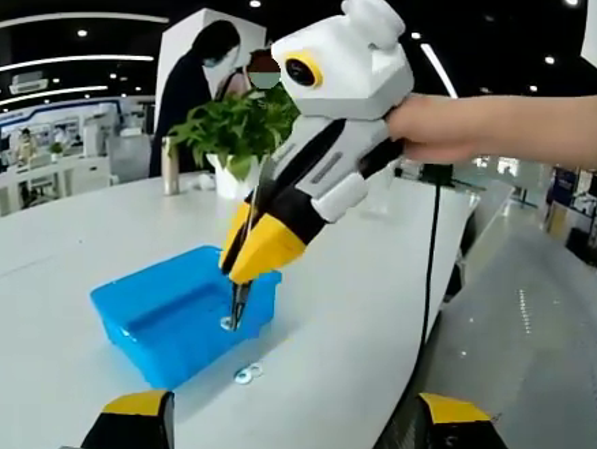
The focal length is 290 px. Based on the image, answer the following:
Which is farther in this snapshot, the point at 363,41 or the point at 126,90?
the point at 126,90

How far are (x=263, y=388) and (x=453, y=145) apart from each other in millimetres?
248

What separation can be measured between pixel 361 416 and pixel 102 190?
109.7cm

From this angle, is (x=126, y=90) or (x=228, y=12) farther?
(x=126, y=90)

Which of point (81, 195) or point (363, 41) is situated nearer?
point (363, 41)

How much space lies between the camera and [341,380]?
226 millimetres

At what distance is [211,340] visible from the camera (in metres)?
0.225

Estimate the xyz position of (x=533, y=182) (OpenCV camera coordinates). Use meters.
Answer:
(4.351, -0.934, 3.995)

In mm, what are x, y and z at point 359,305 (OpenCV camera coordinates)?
(77, 100, 345)

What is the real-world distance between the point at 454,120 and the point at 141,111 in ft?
18.491

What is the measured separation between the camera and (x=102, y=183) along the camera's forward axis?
7.048 ft

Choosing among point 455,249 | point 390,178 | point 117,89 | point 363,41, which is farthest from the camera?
point 117,89

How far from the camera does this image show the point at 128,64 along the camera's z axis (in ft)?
12.153

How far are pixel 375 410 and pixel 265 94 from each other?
77.2 centimetres

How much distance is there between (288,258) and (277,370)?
0.125 m

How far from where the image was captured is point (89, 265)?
37.6 cm

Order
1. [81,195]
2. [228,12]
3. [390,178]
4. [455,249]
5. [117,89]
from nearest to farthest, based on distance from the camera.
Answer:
[455,249], [390,178], [81,195], [228,12], [117,89]

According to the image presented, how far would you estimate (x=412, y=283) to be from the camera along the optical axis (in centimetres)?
41.0

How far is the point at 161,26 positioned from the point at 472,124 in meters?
4.133

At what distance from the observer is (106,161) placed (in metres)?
2.137

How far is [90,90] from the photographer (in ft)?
12.205

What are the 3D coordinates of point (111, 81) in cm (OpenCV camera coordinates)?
(-324.7, -263.3, 381.5)

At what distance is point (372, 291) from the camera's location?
1.250 ft
